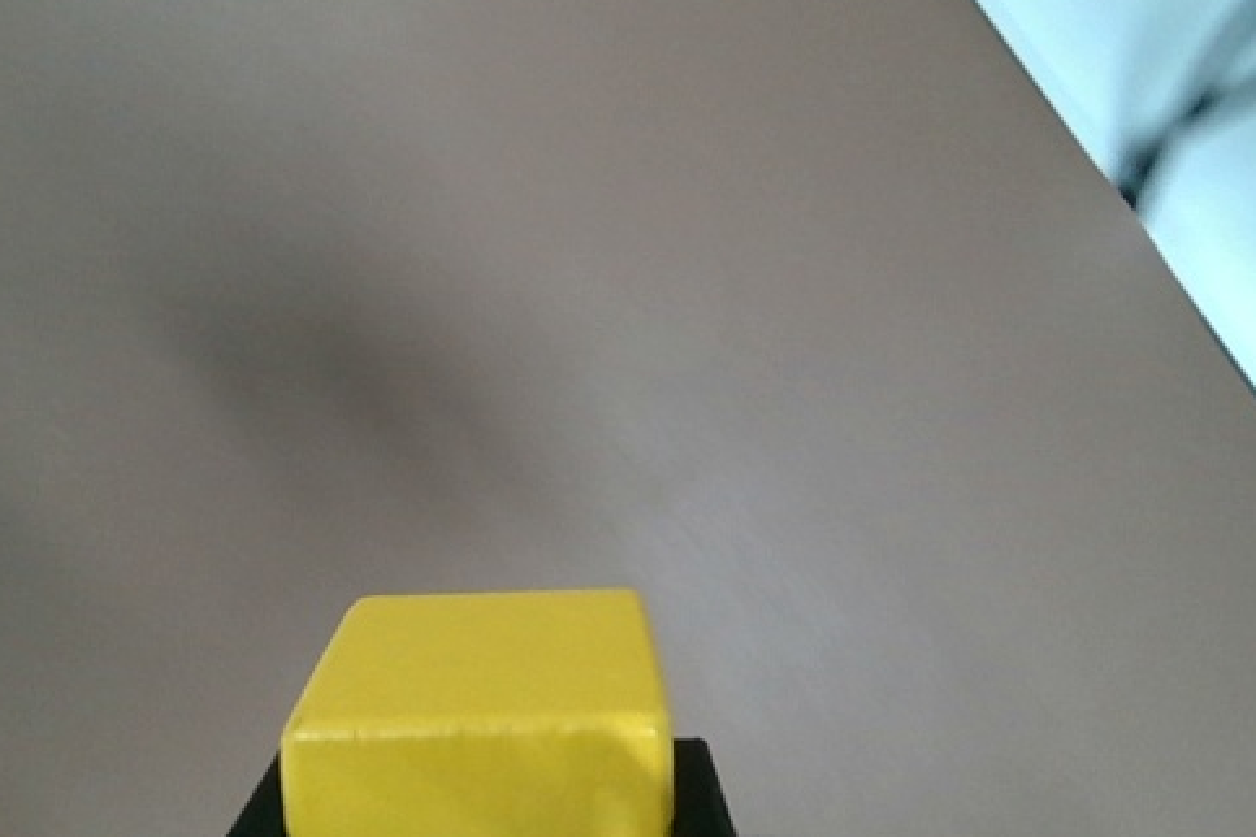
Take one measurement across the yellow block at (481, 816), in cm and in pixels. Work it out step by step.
Real span ≈ 4.8 cm
Opposite edges: (287, 816), (669, 816)
Span in the image = 669 - 287 = 382 px
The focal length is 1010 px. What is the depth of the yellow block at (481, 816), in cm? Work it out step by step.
Distance = focal length × real span / span in the image = 1010 × 4.8 / 382 = 12.7 cm
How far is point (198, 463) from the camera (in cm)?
37.7
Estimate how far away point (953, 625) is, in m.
0.385
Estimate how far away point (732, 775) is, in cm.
38.3
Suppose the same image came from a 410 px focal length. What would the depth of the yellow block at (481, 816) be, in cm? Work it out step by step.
Distance = focal length × real span / span in the image = 410 × 4.8 / 382 = 5.2 cm
